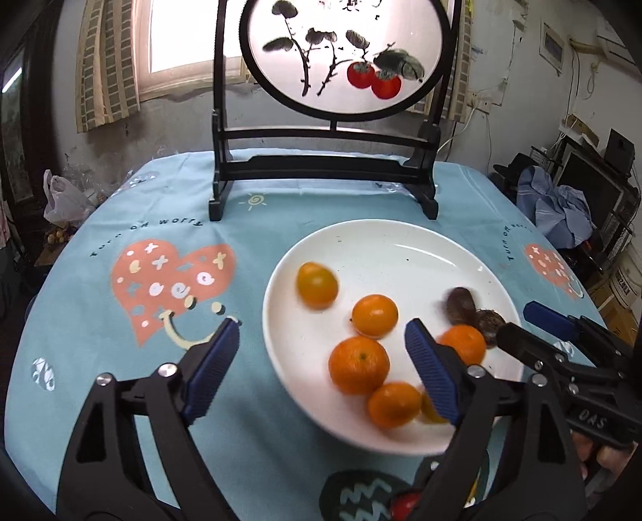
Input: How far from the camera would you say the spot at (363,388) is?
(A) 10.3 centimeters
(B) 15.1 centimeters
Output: (B)
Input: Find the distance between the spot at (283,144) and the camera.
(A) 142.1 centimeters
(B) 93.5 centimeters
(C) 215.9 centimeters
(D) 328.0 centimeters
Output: (B)
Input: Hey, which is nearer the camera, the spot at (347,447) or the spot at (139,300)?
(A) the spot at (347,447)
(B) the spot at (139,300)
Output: (A)
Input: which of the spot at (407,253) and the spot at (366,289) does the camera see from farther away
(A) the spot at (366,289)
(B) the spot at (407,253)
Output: (B)
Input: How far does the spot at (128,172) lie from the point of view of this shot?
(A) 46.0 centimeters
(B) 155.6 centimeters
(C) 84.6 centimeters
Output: (C)
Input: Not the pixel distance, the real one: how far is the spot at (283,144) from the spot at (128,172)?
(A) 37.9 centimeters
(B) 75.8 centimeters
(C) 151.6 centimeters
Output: (B)
